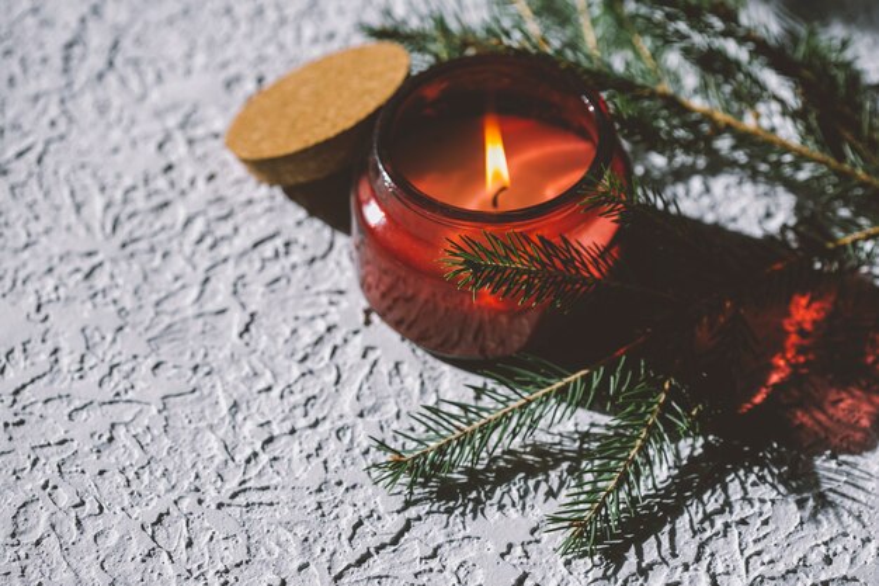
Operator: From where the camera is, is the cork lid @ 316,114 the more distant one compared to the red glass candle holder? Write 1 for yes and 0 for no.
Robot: 1
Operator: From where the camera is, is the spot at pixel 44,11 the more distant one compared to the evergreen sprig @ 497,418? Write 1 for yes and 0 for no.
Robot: 1
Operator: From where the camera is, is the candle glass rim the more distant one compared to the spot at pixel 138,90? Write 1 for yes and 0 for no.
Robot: 0
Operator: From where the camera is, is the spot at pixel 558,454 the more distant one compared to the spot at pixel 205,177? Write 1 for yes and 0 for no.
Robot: 0
